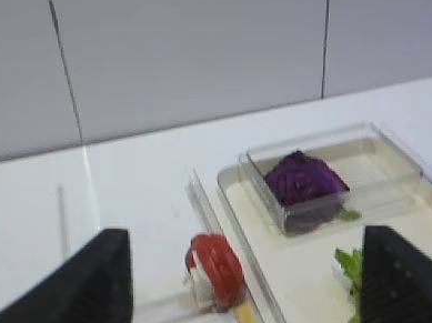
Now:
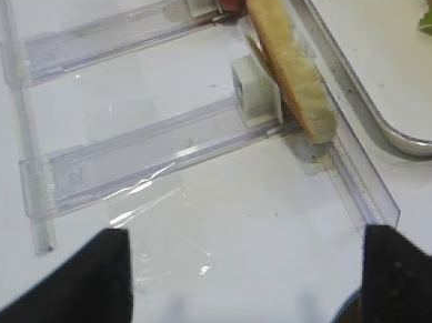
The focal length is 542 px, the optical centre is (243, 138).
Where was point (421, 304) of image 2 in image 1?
on the gripper
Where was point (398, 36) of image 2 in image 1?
out of view
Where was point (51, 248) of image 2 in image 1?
out of view
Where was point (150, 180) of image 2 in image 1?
out of view
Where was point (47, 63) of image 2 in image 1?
out of view
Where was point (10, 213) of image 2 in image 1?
out of view
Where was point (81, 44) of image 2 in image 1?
out of view
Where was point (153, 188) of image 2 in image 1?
out of view
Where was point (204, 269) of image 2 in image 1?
out of view
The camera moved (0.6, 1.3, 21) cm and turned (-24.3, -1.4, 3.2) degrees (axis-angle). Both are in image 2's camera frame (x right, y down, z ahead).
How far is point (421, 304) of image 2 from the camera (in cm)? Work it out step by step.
Same point in image 1: it moves with the camera, so can't triangulate
Depth by eye ≈ 8.6 cm
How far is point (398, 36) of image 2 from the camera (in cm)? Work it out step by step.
Same point in image 1: out of view, so can't triangulate
Depth by eye ≈ 35.7 cm
